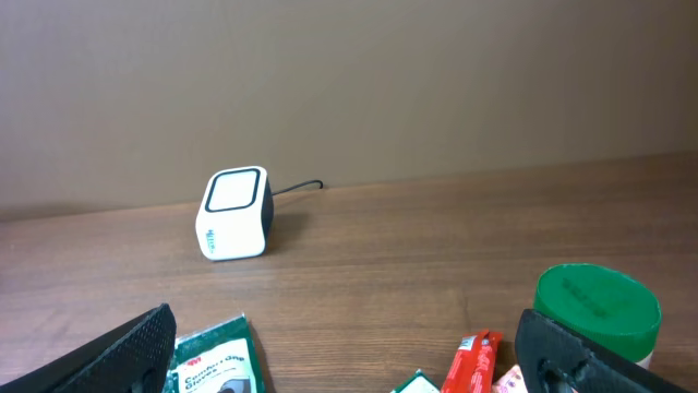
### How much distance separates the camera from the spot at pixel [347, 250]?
454mm

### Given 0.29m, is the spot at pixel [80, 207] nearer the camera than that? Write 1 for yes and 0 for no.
0

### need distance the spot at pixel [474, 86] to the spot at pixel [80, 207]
790mm

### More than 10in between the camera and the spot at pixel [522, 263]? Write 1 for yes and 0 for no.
1

